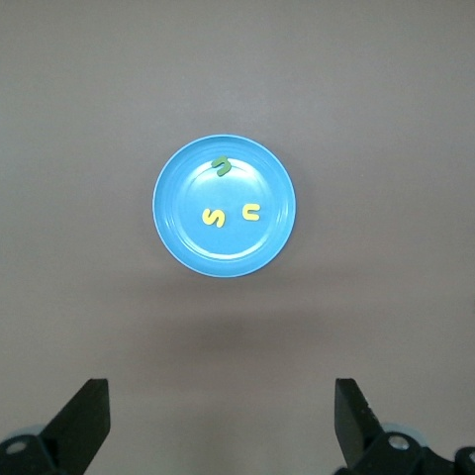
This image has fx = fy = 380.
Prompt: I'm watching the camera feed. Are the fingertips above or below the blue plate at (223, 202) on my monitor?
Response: below

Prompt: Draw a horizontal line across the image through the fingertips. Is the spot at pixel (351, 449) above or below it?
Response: below

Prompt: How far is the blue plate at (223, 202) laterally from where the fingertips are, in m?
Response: 0.025 metres to the left

